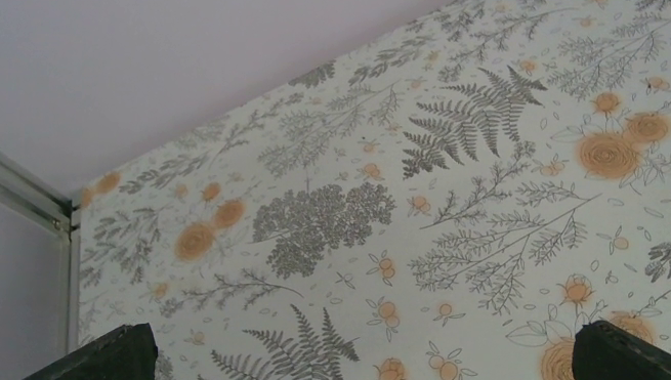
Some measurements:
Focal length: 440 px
**Would point (235, 288) be farther from the viewpoint than point (538, 347)?**
Yes

**Which has the larger distance to the camera, point (207, 112) or point (555, 55)?**
point (207, 112)

**Identify the one closer to the camera: point (171, 286) or point (96, 226).**
point (171, 286)

**In this photo, does point (402, 48) lie less than 300mm from the point the shot was taken from?**
No

**What's the length of the vector from point (235, 288) to point (207, 112)? Report lengths in mm. A rough figure will do. Digits only.**
234

